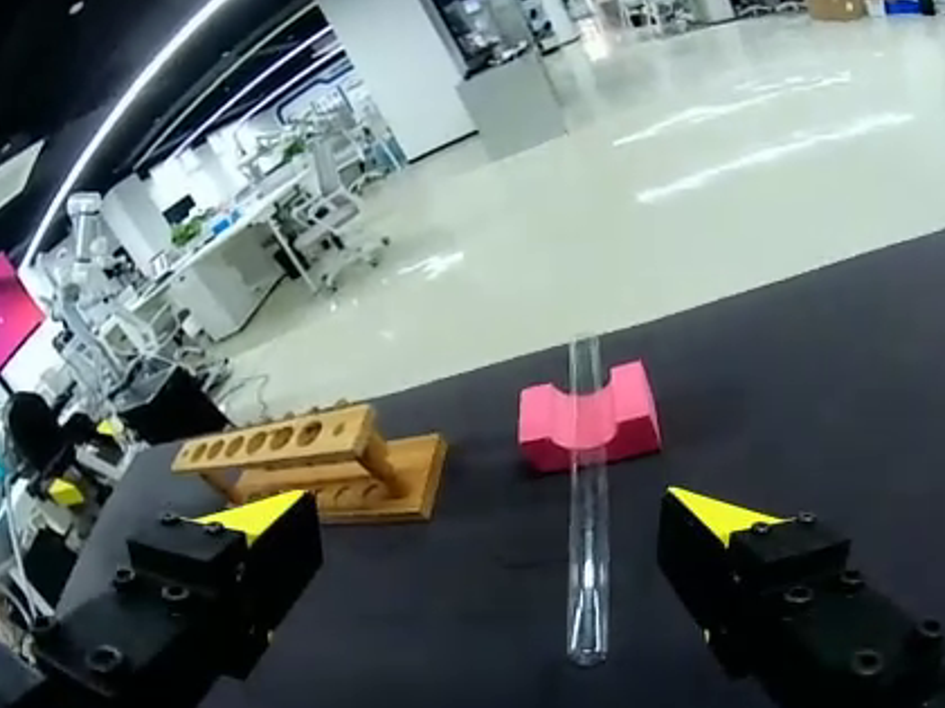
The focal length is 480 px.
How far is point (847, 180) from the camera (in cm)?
172.8
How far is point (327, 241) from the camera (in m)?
3.581
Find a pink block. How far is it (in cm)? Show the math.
Pixel: (613, 419)
Edge pixels: (517, 436), (653, 404)
Apparent span = sqrt((653 - 517)^2 + (436 - 404)^2) = 140 px
True span ≈ 8.1 cm
Distance = focal length * true span / apparent span = 480 * 8.1 / 140 = 27.8 cm
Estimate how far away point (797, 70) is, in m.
2.938
